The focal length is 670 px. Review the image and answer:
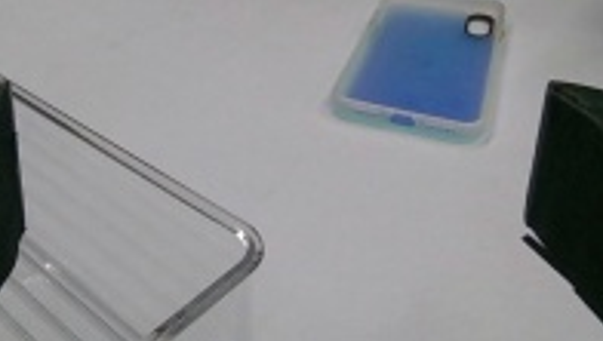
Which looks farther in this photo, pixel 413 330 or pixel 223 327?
pixel 413 330

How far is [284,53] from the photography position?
381 mm

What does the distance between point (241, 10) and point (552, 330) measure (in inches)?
10.82

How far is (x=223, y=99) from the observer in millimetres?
339

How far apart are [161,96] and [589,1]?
0.969 feet

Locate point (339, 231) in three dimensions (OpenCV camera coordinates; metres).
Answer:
(0.014, 0.023, 0.266)

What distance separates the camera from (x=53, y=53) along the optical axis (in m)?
0.372

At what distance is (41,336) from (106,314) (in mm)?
22

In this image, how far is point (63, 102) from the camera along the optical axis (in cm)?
33.0

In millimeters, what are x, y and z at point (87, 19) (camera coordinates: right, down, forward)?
(-137, -97, 410)

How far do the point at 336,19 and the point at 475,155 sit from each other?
151mm

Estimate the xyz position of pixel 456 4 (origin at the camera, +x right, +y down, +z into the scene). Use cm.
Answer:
(10.0, -10.9, 44.0)

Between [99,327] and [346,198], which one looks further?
[346,198]

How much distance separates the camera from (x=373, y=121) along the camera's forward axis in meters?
0.330

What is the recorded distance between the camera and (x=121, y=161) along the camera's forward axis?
0.171m

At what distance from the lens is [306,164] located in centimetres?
30.0

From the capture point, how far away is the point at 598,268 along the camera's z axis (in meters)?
0.094

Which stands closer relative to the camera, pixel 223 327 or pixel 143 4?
pixel 223 327

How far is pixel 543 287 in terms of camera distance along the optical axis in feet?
0.818

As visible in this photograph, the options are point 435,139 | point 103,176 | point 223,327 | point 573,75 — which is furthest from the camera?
point 573,75

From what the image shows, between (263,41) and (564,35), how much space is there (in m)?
0.180

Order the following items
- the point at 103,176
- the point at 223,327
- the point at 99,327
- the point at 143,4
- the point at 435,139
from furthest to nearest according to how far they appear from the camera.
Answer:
1. the point at 143,4
2. the point at 435,139
3. the point at 99,327
4. the point at 103,176
5. the point at 223,327

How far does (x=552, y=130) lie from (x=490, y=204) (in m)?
0.189
